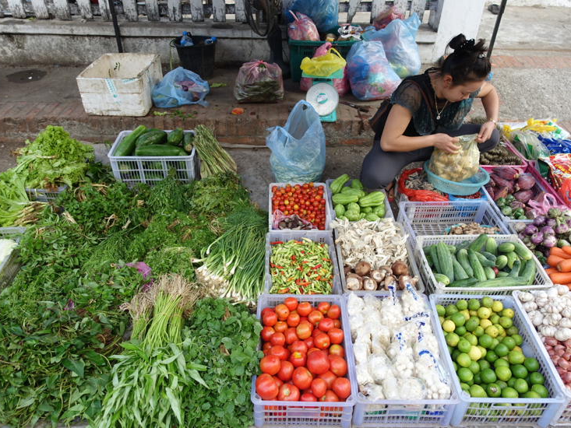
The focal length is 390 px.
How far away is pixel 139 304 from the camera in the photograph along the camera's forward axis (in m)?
2.40

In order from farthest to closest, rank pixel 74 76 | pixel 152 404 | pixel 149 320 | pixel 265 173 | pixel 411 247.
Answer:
pixel 74 76 > pixel 265 173 > pixel 411 247 > pixel 149 320 > pixel 152 404

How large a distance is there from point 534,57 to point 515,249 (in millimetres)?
5093

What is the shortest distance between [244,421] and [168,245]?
4.44 feet

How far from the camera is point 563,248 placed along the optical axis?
2828 mm

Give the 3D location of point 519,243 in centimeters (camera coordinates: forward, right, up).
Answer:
(283, 170, -22)

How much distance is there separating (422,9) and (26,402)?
6.02 metres

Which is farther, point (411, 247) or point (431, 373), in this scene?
point (411, 247)

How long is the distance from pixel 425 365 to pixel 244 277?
1.28 meters

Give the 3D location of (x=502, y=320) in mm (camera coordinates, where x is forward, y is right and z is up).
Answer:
(2455, 1371, -670)

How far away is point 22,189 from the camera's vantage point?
3279 millimetres

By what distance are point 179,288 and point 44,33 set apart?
16.1 feet

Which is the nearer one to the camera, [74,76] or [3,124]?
[3,124]

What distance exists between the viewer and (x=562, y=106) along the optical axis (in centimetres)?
505

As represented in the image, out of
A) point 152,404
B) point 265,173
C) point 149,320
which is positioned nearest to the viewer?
point 152,404

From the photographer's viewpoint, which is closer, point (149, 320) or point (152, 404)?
point (152, 404)

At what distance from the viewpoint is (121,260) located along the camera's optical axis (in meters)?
2.74

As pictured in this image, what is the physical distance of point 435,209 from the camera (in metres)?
3.29

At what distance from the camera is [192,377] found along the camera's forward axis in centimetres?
202

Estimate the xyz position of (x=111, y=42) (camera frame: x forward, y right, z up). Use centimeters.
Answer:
(546, -242, 239)

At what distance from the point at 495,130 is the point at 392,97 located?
1.18 meters

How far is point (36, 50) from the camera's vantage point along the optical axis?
556cm

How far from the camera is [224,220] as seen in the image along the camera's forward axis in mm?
3181
